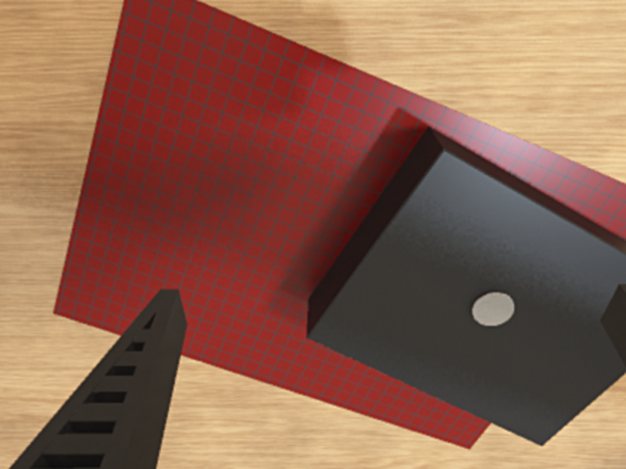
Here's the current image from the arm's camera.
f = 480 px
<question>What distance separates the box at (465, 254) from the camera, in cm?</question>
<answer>22.7 cm from the camera.</answer>
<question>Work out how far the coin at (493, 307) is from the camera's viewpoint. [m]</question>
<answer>The camera is 0.240 m from the coin at (493, 307).</answer>
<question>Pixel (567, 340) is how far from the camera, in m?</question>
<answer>0.251 m from the camera.</answer>
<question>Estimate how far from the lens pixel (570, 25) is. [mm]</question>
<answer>I'd estimate 209 mm.</answer>
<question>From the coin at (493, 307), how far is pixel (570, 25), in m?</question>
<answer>Looks like 0.135 m.</answer>
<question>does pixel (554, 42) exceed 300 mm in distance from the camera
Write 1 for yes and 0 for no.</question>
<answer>0</answer>
